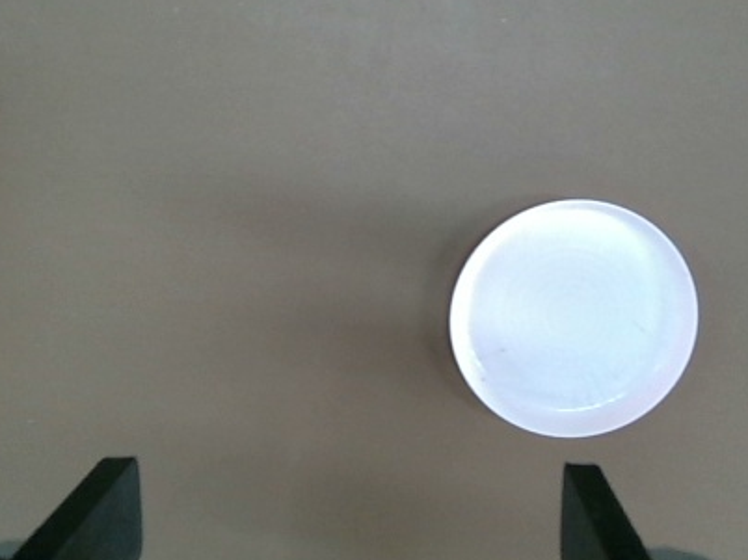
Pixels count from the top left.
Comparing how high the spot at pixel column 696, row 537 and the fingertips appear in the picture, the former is lower.
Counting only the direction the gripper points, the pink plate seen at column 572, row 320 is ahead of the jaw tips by 38.4 cm.
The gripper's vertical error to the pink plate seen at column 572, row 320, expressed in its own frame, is 6.4 cm down.
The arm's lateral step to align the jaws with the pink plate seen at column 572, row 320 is 14.3 cm right.
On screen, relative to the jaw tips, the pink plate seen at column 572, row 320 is higher.
